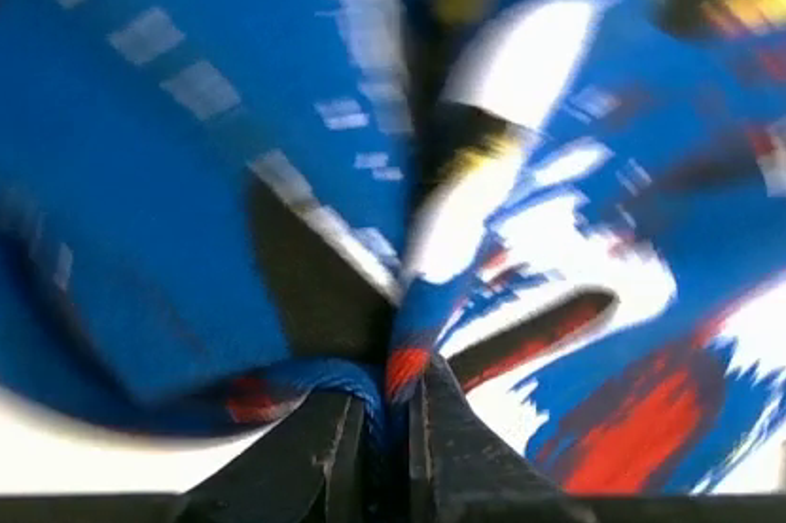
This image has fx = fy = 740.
What is the lateral distance, with direction, from the gripper tips to the trousers at (103, 160)?

Left 5.2 cm

What forward advance puts the fingertips level with the trousers at (103, 160)?

About 1.8 cm

